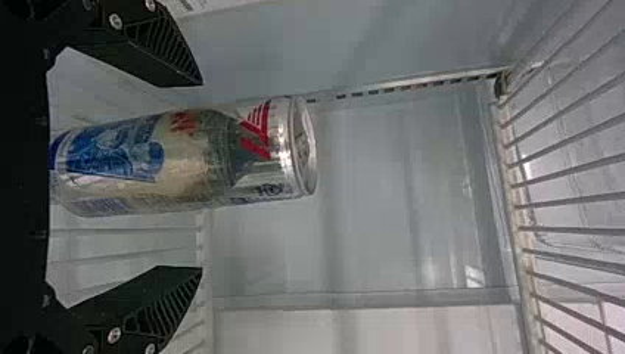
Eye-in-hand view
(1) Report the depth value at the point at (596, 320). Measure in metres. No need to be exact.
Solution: That's 0.17 m.
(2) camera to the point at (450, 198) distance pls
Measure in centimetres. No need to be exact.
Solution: The point at (450, 198) sits about 29 cm away.
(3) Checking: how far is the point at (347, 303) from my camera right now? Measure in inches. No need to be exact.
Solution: Somewhere near 12 in.
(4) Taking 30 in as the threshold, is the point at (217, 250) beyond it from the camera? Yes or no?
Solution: no
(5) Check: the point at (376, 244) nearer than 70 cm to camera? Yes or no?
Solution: yes
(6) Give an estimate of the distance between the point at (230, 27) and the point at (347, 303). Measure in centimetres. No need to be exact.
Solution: About 25 cm, straight-line.
